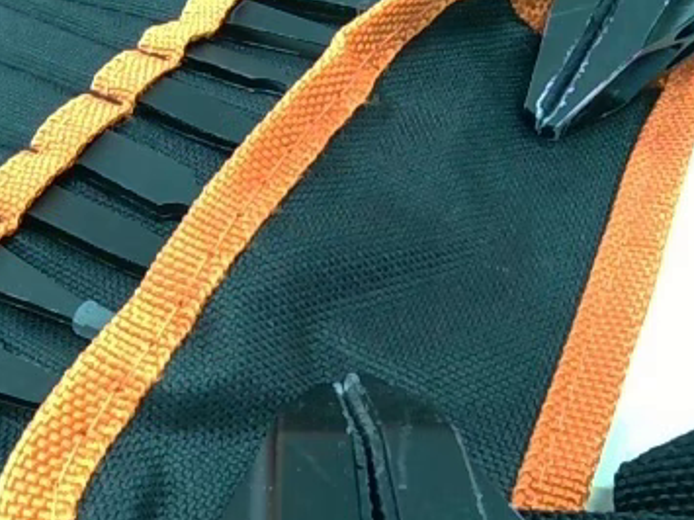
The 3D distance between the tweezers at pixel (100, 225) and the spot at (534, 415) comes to 3 in.
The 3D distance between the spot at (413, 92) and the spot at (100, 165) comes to 2 in.
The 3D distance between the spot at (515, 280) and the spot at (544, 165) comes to 1 in.
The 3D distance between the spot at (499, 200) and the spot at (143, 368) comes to 3 in.
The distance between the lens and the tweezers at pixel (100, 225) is 5 in.
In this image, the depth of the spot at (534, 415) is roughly 4 in.
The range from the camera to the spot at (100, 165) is 5 in.
